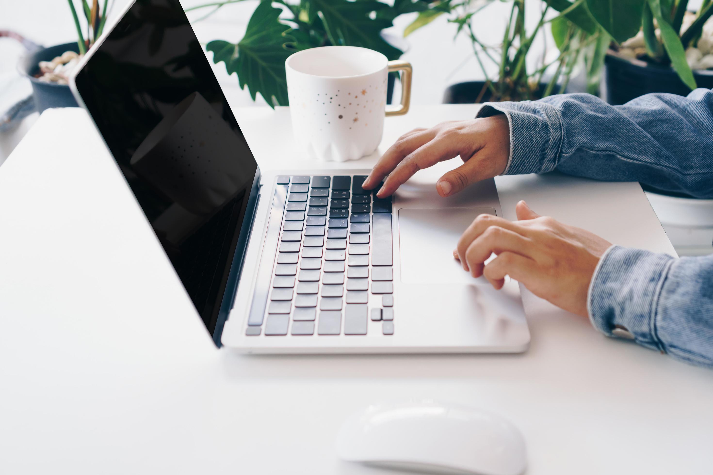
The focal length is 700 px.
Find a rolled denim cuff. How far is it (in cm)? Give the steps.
Pixel: (628, 293)
Opposite edges: (625, 333), (631, 249)
Apparent size = sqrt((631 - 625)^2 + (333 - 249)^2) = 84 px
Actual size: about 11.6 cm
Depth = focal length * actual size / apparent size = 700 * 11.6 / 84 = 96.7 cm
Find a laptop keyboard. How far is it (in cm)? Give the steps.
Pixel: (327, 260)
Opposite edges: (316, 335), (341, 175)
Apparent size = sqrt((341 - 316)^2 + (335 - 175)^2) = 162 px
Actual size: about 25.3 cm
Depth = focal length * actual size / apparent size = 700 * 25.3 / 162 = 109.3 cm
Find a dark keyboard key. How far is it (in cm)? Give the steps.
Pixel: (381, 241)
Opposite edges: (381, 265), (382, 214)
Apparent size = sqrt((382 - 381)^2 + (265 - 214)^2) = 51 px
Actual size: about 8.3 cm
Depth = focal length * actual size / apparent size = 700 * 8.3 / 51 = 113.9 cm
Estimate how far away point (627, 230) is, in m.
1.175
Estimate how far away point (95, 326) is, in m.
1.034
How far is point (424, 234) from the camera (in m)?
1.167
